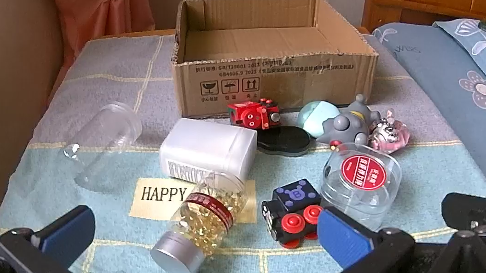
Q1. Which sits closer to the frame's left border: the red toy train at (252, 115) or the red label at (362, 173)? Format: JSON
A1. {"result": "the red toy train"}

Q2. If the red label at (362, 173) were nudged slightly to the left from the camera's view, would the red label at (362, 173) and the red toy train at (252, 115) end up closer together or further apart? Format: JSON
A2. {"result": "closer together"}

